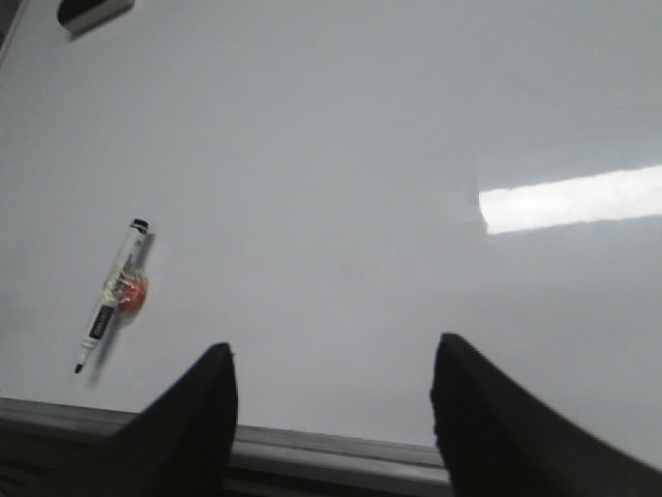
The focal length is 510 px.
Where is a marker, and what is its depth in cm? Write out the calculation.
Pixel: (137, 235)
Edges: (76, 373), (142, 221)
Apparent size = √((142 − 76)² + (373 − 221)²) = 166 px
Physical size ≈ 13.8 cm
Depth = focal length × physical size ÷ apparent size = 510 × 13.8 ÷ 166 = 42.4 cm
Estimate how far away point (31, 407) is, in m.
0.463
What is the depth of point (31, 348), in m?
0.495
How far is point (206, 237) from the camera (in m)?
0.442
